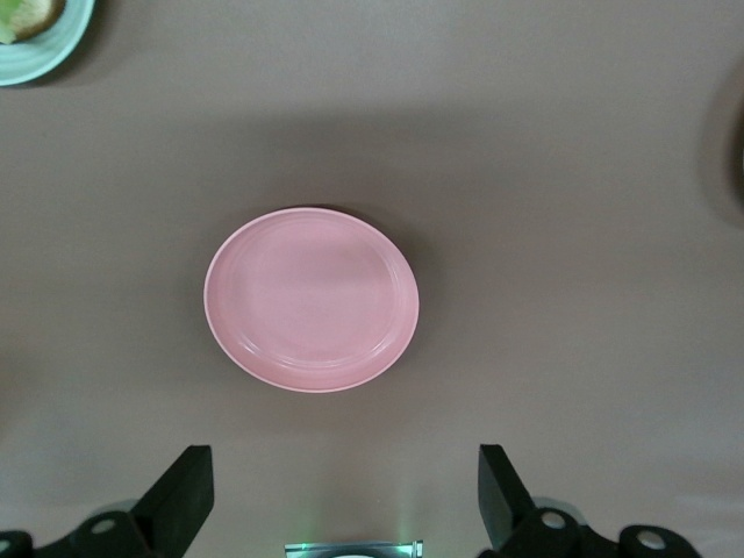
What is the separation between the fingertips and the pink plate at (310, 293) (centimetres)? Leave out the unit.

28

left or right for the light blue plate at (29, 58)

left

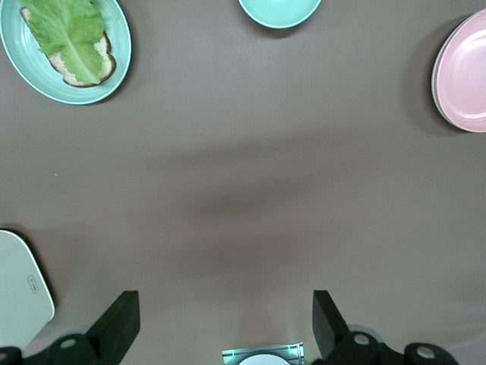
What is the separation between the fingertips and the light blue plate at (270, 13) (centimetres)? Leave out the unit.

45

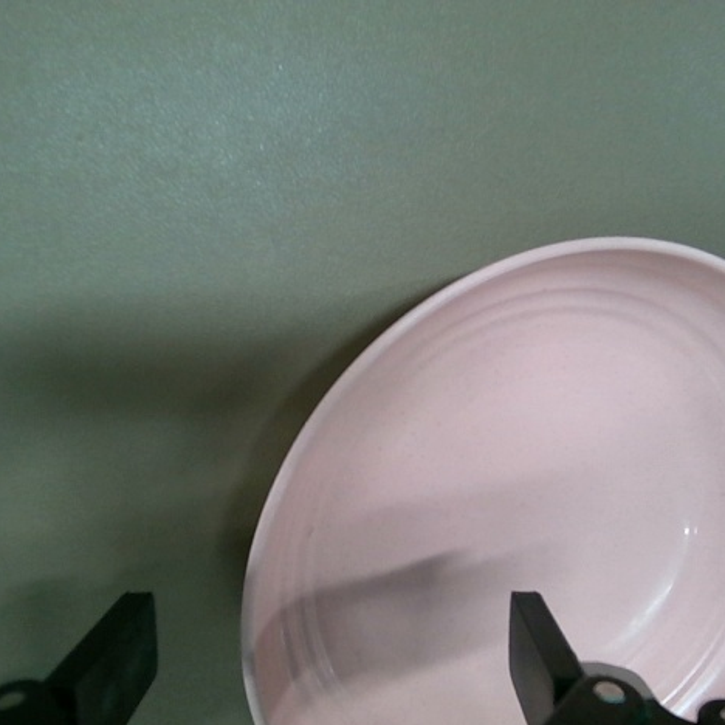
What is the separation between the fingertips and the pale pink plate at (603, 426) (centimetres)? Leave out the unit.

10

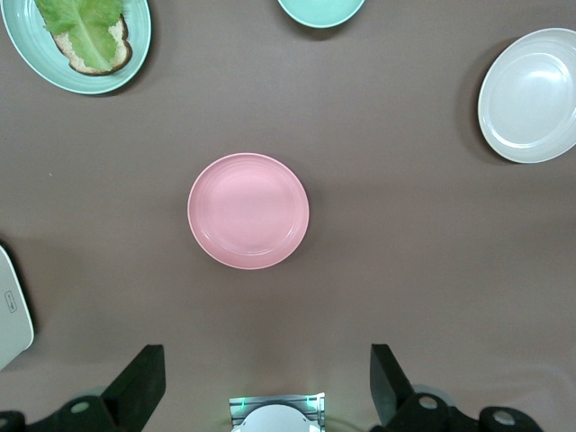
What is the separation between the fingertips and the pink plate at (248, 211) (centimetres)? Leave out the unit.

44

